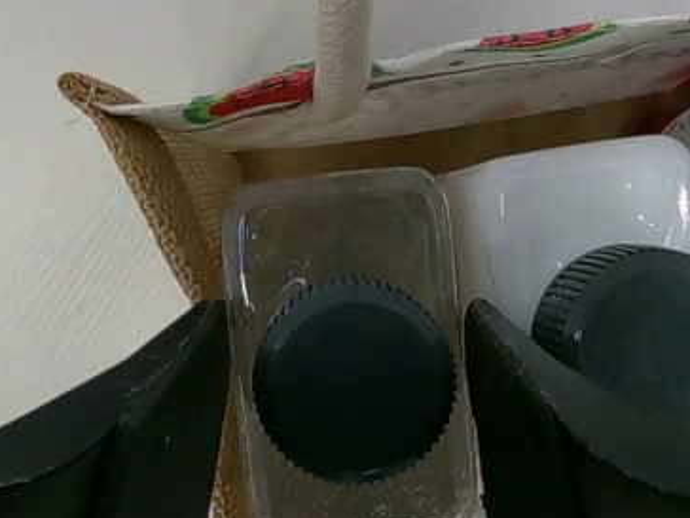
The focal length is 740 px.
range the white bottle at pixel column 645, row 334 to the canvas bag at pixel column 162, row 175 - 102 mm
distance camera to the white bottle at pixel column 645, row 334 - 124 mm
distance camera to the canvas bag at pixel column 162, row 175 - 160 mm
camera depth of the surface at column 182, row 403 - 110 mm
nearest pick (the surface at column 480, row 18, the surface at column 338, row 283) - The surface at column 338, row 283
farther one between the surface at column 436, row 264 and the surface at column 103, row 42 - The surface at column 103, row 42
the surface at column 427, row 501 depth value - 150 mm
